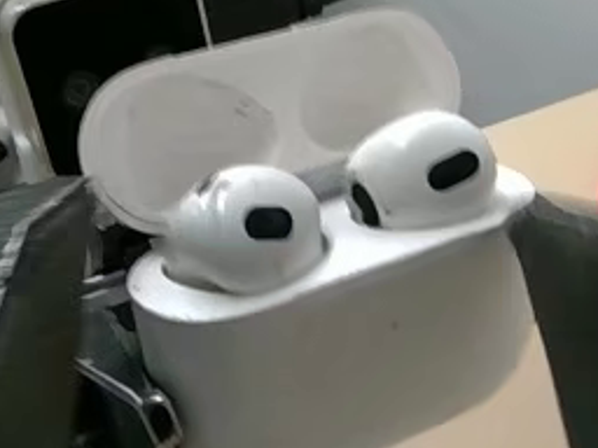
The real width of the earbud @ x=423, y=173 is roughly 1.9 centimeters.
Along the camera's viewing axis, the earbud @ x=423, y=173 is 11.4 centimeters out.
